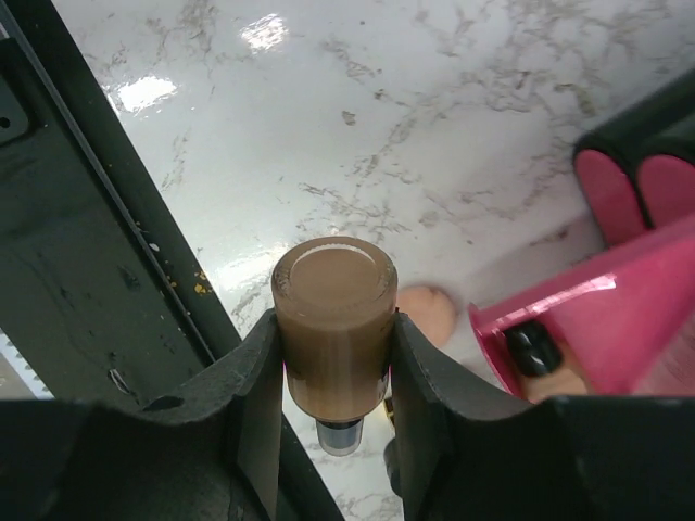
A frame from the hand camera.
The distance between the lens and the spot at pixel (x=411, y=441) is 0.095 m.
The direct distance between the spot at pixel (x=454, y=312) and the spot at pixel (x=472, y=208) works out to 0.080 m.
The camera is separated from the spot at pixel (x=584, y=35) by 0.283 m.
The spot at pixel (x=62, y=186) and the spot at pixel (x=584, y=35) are 0.365 m apart.
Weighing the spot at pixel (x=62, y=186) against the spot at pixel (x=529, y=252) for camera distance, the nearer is the spot at pixel (x=62, y=186).
